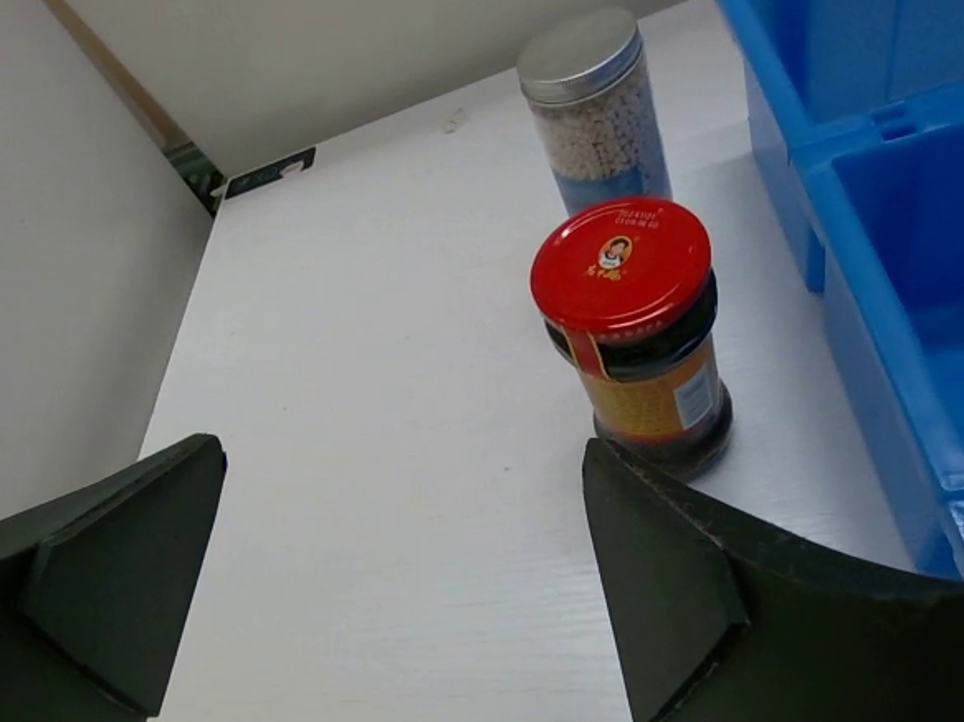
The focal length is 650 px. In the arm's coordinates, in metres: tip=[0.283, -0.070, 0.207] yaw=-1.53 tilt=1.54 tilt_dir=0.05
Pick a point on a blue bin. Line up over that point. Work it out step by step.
Blue bin: at (852, 57)
Spot straight below the gripper: (577, 661)
Error right in the image ≈ 0.211 m
Error up in the image ≈ 0.294 m
Image right, in the arm's axes = (cos(yaw), sin(yaw)) = (cos(-1.53), sin(-1.53)) = (0.041, -0.999)
Image up, in the arm's axes = (-sin(yaw), cos(yaw)) = (0.999, 0.041)
Move = error right × image right + error up × image up = 0.211 × (0.041, -0.999) + 0.294 × (0.999, 0.041) = (0.302, -0.199) m
New position = tip + move = (0.283, -0.070) + (0.302, -0.199) = (0.585, -0.269) m
Length of the move = √(0.302² + (-0.199)²) = 0.362 m
Lined up to begin with (within 0.02 m)? 0.362 ≥ 0.02, so no
